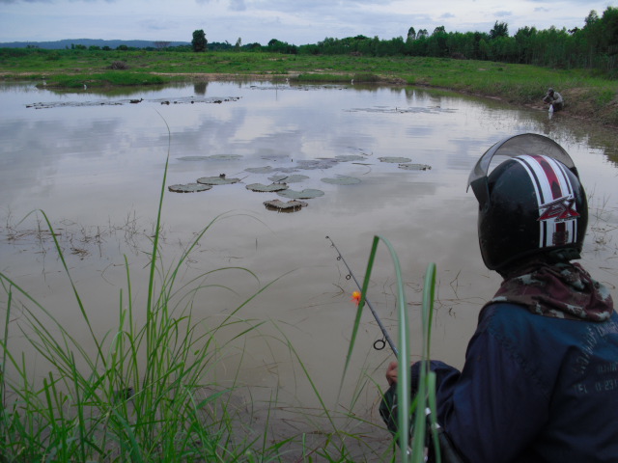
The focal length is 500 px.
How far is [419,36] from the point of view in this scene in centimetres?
7106

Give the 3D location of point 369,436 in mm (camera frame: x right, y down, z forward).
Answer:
(259, 882, 2129)

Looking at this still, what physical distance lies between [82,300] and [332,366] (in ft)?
5.79

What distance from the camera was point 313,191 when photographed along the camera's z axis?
5664 millimetres

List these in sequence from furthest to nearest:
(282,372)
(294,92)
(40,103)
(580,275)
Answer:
1. (294,92)
2. (40,103)
3. (282,372)
4. (580,275)

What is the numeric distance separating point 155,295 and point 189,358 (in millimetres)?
766

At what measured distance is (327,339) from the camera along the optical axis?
9.65 feet

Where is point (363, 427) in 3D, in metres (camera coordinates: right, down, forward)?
(0.25, 0.89, 2.24)

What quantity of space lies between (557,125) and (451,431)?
38.8 feet

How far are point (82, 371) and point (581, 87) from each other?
52.4 ft

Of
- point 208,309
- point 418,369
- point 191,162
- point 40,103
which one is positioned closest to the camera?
point 418,369

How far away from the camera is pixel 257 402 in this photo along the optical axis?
241cm

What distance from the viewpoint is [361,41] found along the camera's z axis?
63656 mm

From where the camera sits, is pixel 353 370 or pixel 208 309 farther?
pixel 208 309

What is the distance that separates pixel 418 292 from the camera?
3467mm

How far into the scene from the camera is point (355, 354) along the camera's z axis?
2803mm

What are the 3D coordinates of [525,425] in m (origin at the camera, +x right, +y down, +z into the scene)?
(0.45, 0.40, 1.03)

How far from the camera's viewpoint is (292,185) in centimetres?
599

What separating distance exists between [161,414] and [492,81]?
2156 centimetres

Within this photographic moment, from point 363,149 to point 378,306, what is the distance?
556cm

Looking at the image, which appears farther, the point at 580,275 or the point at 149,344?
the point at 149,344

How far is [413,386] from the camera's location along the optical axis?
1415 millimetres

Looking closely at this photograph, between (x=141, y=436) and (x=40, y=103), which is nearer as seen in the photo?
(x=141, y=436)
